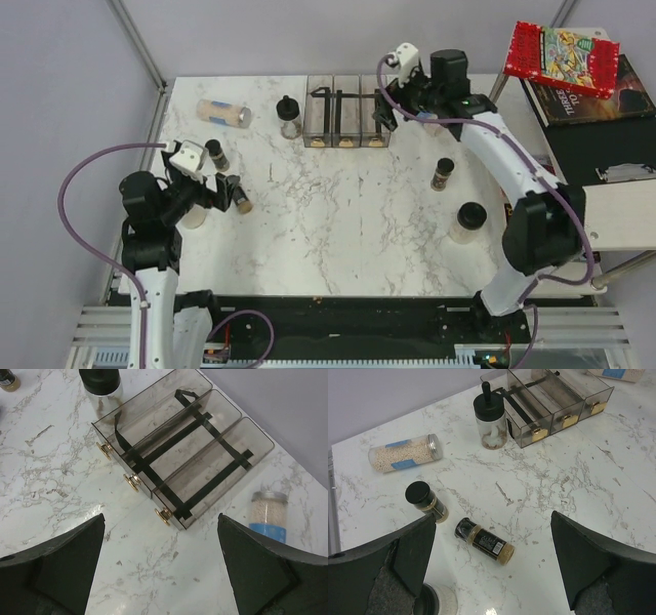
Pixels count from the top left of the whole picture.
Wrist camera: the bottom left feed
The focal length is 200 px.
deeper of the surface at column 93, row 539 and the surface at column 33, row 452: surface at column 33, row 452
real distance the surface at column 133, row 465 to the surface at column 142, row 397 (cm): 13.3
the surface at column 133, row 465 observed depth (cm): 39.4
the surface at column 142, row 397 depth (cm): 38.9
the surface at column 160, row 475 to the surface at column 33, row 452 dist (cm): 25.3
